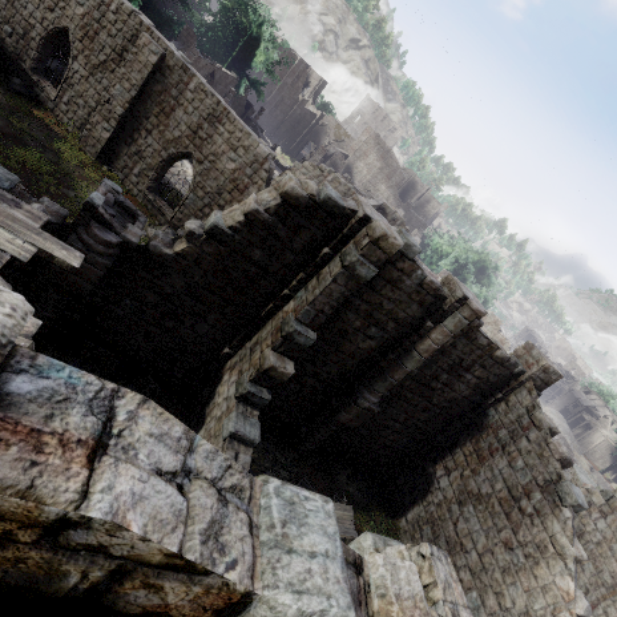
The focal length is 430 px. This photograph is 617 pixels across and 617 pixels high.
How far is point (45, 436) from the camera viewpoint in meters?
1.69

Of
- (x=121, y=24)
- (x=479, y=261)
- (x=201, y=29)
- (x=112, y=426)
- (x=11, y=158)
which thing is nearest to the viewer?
(x=112, y=426)

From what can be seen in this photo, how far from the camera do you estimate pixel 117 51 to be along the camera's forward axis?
20784mm

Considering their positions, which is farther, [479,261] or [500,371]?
[479,261]

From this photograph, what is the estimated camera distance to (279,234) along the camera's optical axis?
1127 cm

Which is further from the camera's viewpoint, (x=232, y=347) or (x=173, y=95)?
(x=173, y=95)

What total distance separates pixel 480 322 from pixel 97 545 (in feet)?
44.5

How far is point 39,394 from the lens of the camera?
1788 millimetres

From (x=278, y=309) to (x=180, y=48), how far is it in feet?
104

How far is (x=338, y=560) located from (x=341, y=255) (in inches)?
353

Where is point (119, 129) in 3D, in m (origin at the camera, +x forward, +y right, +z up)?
(21.63, -9.03, 8.70)

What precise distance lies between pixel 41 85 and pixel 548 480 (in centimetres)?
2829

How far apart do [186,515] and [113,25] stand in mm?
24635

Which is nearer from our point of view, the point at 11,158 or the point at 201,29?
the point at 11,158

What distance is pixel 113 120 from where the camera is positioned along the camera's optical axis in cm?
2130

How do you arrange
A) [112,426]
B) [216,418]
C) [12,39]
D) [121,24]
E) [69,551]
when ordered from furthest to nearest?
[12,39], [121,24], [216,418], [112,426], [69,551]

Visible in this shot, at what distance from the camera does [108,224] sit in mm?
10417

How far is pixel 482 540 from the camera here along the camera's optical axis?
13526 mm

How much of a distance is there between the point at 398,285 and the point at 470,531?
29.0 ft

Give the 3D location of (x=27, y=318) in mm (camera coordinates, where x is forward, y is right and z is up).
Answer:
(1795, -1094, -38)

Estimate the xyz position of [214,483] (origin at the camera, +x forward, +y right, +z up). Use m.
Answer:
(2.26, -0.47, -0.90)

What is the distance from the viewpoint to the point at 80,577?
1823mm

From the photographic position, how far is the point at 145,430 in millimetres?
2007
